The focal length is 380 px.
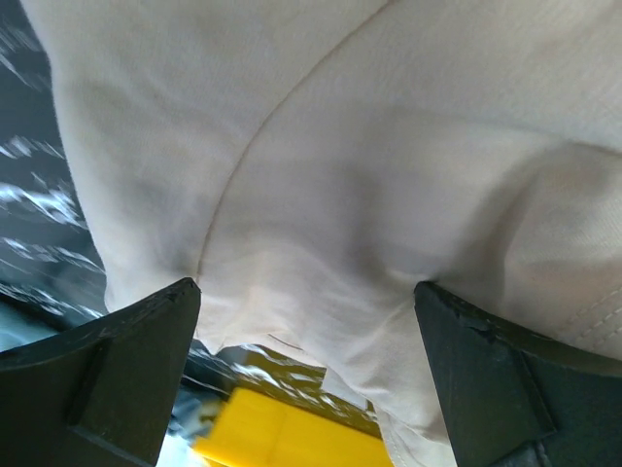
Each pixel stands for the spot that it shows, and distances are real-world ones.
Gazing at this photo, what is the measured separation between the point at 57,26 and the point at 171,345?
10.3 cm

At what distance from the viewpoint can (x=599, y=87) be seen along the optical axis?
77 millimetres

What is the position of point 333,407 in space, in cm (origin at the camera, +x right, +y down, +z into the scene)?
(1.8, 13.9, 30.8)

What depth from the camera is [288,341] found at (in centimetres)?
18.5

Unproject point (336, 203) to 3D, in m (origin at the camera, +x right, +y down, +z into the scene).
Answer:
(0.008, -0.011, 0.122)

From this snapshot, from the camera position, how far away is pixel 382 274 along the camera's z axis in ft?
0.442

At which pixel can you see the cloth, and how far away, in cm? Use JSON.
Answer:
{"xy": [389, 146], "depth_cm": 10.4}

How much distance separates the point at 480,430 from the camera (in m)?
0.093

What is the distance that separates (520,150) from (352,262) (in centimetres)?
6.3

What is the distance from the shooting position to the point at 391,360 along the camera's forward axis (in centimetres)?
15.3

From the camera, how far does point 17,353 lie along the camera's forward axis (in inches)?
2.88

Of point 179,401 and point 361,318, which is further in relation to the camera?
point 179,401

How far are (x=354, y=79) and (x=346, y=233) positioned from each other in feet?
0.164

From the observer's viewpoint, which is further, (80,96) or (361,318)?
(361,318)

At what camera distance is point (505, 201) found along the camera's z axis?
0.102 meters

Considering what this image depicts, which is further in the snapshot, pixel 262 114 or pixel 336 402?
pixel 336 402

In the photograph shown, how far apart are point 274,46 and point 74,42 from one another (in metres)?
0.066

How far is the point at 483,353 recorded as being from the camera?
0.091 m
